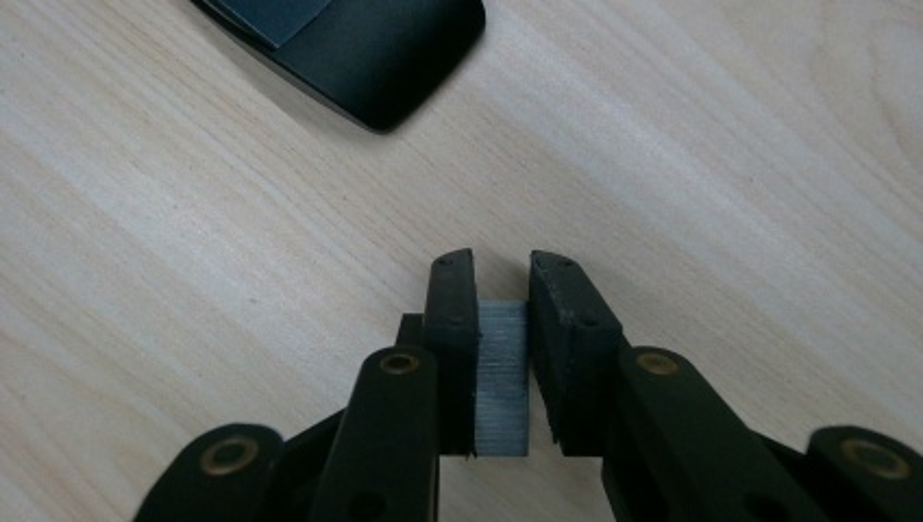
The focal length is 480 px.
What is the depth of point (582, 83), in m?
0.113
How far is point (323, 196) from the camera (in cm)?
11.5
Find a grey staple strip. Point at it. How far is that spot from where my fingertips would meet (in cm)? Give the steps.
Where the fingertips would meet: pixel (498, 288), depth ≈ 11.2 cm
Grey staple strip: pixel (501, 396), depth ≈ 8.6 cm
Forward = object depth - fingertip depth = 8.6 - 11.2 = -2.6 cm
Right of the fingertips ≈ -0.1 cm
Down from the fingertips ≈ 1.8 cm
Total distance = sqrt(forward^2 + right^2 + down^2) = sqrt((-2.6)^2 + (-0.1)^2 + 1.8^2) = 3.2 cm
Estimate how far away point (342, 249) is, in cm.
11.5
